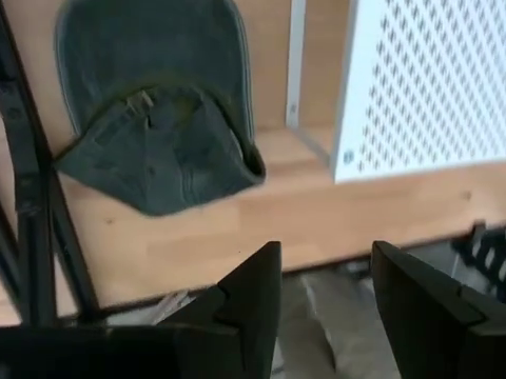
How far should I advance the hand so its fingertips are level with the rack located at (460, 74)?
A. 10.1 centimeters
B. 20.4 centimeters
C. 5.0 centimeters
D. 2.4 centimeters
B
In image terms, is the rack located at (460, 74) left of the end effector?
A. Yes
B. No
B
